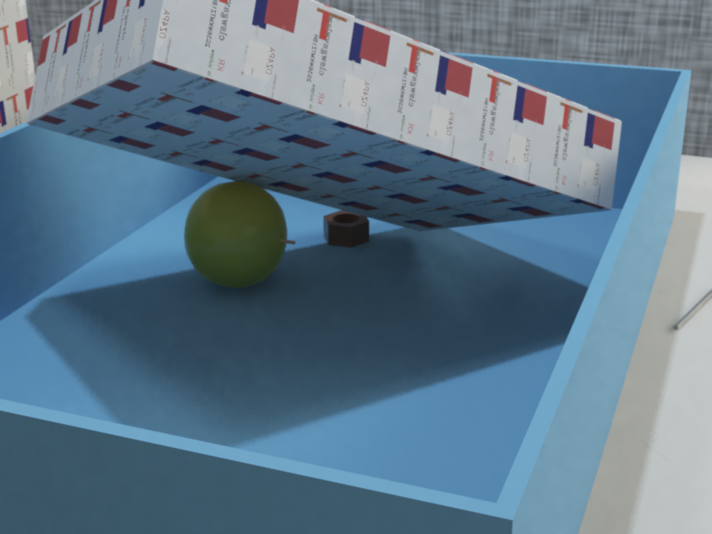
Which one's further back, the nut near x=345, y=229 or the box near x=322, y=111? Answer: nut
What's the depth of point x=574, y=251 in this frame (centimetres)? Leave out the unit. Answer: 81.0
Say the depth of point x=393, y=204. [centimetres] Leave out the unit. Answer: 74.9
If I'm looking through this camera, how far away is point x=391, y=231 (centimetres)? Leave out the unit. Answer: 85.0
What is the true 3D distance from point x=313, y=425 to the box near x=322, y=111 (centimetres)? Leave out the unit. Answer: 16.9
